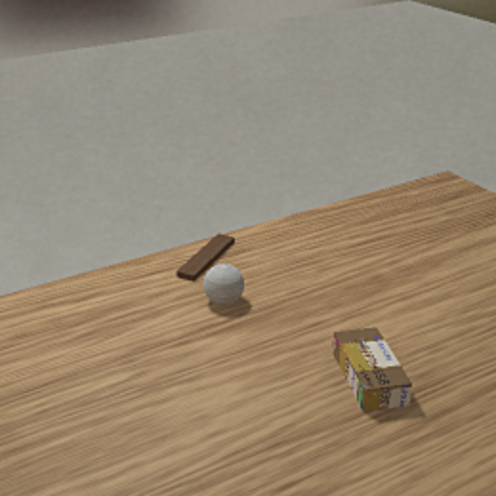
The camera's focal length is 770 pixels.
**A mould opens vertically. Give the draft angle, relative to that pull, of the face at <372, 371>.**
90 deg.

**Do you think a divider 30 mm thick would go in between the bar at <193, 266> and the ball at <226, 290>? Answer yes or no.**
Yes.

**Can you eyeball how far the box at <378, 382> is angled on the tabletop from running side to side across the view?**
78 deg.

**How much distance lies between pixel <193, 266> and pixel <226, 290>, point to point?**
122 mm.

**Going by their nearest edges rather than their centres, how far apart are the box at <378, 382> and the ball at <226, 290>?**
155 mm.

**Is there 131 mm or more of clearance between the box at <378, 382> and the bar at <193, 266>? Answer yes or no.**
Yes.

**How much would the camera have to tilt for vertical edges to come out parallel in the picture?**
29 deg.

